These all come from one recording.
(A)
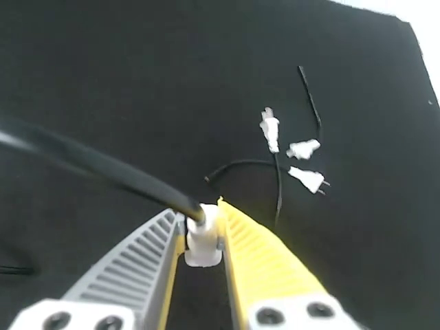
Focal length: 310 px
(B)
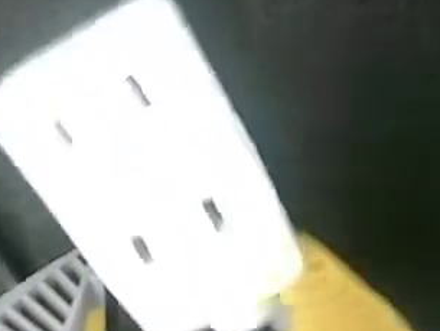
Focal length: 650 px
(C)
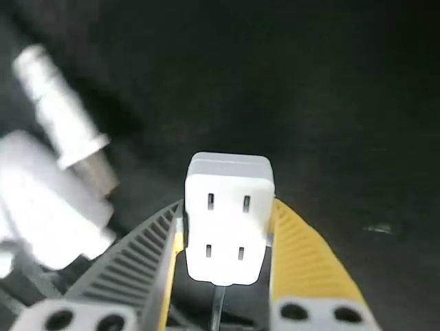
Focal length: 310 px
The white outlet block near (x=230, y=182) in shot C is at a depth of 10.5 cm.
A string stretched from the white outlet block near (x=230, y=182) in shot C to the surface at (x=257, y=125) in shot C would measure 3.1 cm.
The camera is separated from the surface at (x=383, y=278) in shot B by 11.8 cm.
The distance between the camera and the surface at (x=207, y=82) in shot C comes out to 11.6 cm.
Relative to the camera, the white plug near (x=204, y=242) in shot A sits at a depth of 12.1 cm.
